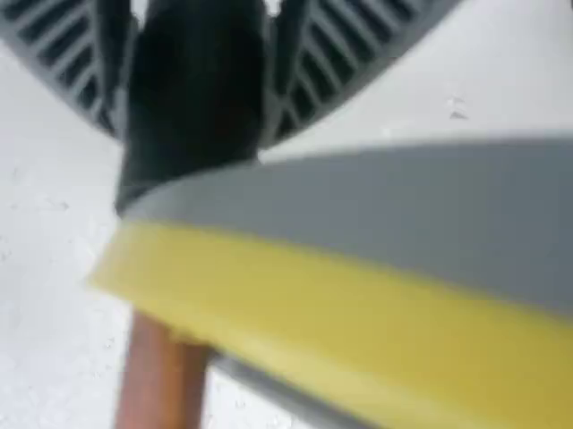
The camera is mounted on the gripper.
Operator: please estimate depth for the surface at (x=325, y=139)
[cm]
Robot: 28.0 centimetres.
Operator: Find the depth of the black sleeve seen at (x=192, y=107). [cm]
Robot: 8.0 centimetres.
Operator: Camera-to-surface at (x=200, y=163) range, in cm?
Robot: 7.8 centimetres.
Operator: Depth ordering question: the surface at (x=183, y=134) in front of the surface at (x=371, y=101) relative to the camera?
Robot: Yes.
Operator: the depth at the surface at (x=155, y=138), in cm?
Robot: 8.0 centimetres.
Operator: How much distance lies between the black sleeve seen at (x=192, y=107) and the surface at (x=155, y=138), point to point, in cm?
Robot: 0.9 centimetres.
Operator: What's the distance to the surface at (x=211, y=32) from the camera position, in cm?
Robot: 8.4 centimetres.
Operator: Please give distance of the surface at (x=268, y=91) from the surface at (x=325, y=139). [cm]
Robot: 19.4 centimetres.
